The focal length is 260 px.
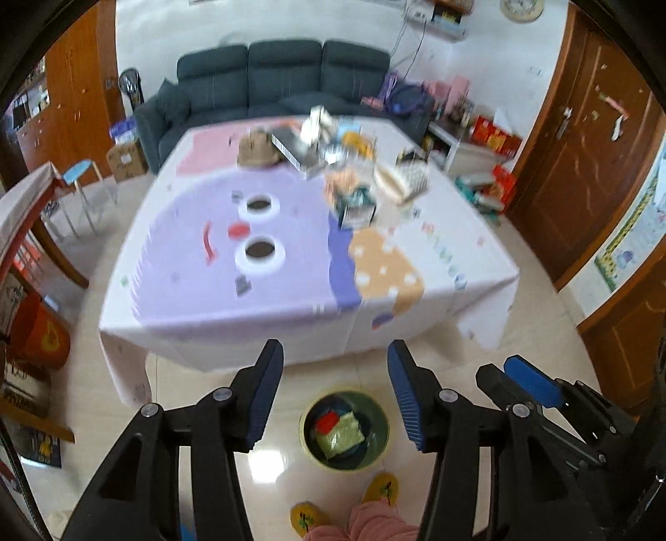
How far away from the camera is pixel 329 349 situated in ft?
1.288

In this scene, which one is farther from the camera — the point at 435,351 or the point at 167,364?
the point at 435,351

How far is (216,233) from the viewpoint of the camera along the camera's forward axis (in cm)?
33.7

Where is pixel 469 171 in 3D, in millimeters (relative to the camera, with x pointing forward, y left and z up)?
(1574, -1013, 818)

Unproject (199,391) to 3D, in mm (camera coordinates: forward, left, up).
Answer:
(769, 477, -394)

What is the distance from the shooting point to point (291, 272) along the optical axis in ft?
1.011

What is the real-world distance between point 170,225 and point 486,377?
43.6 centimetres

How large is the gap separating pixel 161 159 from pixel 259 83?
0.950 metres

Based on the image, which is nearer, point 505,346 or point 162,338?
point 162,338

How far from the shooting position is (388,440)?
1.809ft

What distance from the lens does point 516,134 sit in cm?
132.8

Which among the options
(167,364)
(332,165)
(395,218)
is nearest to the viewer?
(395,218)

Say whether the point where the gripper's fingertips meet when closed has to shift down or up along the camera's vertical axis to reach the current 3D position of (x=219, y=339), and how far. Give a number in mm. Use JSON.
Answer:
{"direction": "down", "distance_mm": 38}

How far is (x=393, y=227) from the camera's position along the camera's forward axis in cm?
38.0

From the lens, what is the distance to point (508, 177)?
1475 mm

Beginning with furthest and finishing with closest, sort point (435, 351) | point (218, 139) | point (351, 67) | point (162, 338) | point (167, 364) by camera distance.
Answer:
point (351, 67), point (435, 351), point (167, 364), point (218, 139), point (162, 338)

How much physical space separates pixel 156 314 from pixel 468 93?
2.666 m

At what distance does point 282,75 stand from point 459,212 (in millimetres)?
1885

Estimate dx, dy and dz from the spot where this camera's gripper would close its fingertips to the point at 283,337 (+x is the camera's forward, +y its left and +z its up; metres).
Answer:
(0.192, 0.063, -0.037)

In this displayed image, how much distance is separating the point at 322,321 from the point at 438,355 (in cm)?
81.2

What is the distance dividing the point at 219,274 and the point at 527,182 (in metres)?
2.264

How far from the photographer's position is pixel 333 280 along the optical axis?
30.7cm

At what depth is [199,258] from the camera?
0.308m

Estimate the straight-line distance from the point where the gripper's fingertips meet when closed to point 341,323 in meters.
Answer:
0.195

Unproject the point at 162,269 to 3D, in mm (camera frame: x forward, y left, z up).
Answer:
(290, 228, 17)

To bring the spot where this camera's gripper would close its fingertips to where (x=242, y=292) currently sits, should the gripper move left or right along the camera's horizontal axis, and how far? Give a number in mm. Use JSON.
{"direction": "left", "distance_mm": 104}

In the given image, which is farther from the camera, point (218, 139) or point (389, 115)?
point (389, 115)
